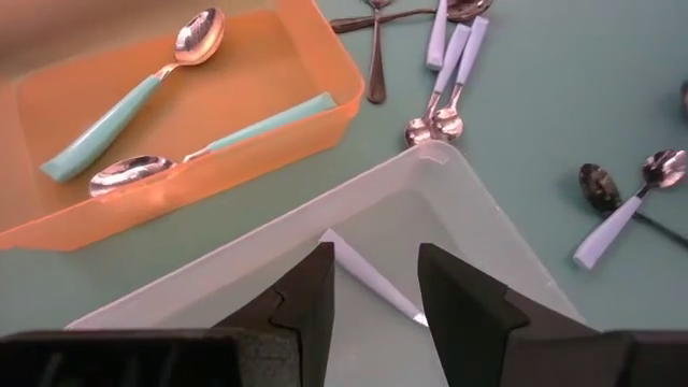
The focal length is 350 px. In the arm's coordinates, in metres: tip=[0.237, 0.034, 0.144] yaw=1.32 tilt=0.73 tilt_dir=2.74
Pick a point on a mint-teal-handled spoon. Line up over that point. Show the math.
Mint-teal-handled spoon: pixel (199, 37)
Spot straight below the gripper: (334, 300)
Offset right in the image ≈ -0.122 m
Offset up in the image ≈ 0.218 m
Image right, in the arm's axes = (cos(yaw), sin(yaw)) = (cos(1.32), sin(1.32)) = (0.248, 0.969)
Image up, in the arm's axes = (-sin(yaw), cos(yaw)) = (-0.969, 0.248)
Move = offset right × image right + offset up × image up = -0.122 × (0.248, 0.969) + 0.218 × (-0.969, 0.248) = (-0.241, -0.064) m
New position = tip + move = (0.237, 0.034) + (-0.241, -0.064) = (-0.004, -0.030) m
Length of the move = √((-0.241)² + (-0.064)²) = 0.249 m
Lined up already (within 0.02 m)? 0.249 ≥ 0.02, so no
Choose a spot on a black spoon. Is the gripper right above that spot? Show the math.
Black spoon: pixel (600, 191)
Spot straight below the gripper: (334, 300)
Offset right in the image ≈ 0.216 m
Offset up in the image ≈ 0.085 m
Image right, in the arm's axes = (cos(yaw), sin(yaw)) = (cos(1.32), sin(1.32)) = (0.248, 0.969)
Image up, in the arm's axes = (-sin(yaw), cos(yaw)) = (-0.969, 0.248)
Move = offset right × image right + offset up × image up = 0.216 × (0.248, 0.969) + 0.085 × (-0.969, 0.248) = (-0.029, 0.230) m
New position = tip + move = (0.237, 0.034) + (-0.029, 0.230) = (0.208, 0.264) m
Length of the move = √((-0.029)² + 0.230²) = 0.232 m
Lined up (within 0.02 m)? 0.232 ≥ 0.02, so no
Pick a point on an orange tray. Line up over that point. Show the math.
Orange tray: pixel (84, 46)
Spot straight below the gripper: (334, 300)
Offset right in the image ≈ -0.218 m
Offset up in the image ≈ 0.205 m
Image right, in the arm's axes = (cos(yaw), sin(yaw)) = (cos(1.32), sin(1.32)) = (0.248, 0.969)
Image up, in the arm's axes = (-sin(yaw), cos(yaw)) = (-0.969, 0.248)
Move = offset right × image right + offset up × image up = -0.218 × (0.248, 0.969) + 0.205 × (-0.969, 0.248) = (-0.253, -0.160) m
New position = tip + move = (0.237, 0.034) + (-0.253, -0.160) = (-0.016, -0.126) m
Length of the move = √((-0.253)² + (-0.160)²) = 0.299 m
Lined up already (within 0.02 m)? 0.299 ≥ 0.02, so no
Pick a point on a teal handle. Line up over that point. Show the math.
Teal handle: pixel (68, 165)
Spot straight below the gripper: (334, 300)
Offset right in the image ≈ -0.198 m
Offset up in the image ≈ 0.093 m
Image right, in the arm's axes = (cos(yaw), sin(yaw)) = (cos(1.32), sin(1.32)) = (0.248, 0.969)
Image up, in the arm's axes = (-sin(yaw), cos(yaw)) = (-0.969, 0.248)
Move = offset right × image right + offset up × image up = -0.198 × (0.248, 0.969) + 0.093 × (-0.969, 0.248) = (-0.139, -0.169) m
New position = tip + move = (0.237, 0.034) + (-0.139, -0.169) = (0.098, -0.135) m
Length of the move = √((-0.139)² + (-0.169)²) = 0.219 m
Lined up already (within 0.02 m)? 0.219 ≥ 0.02, so no
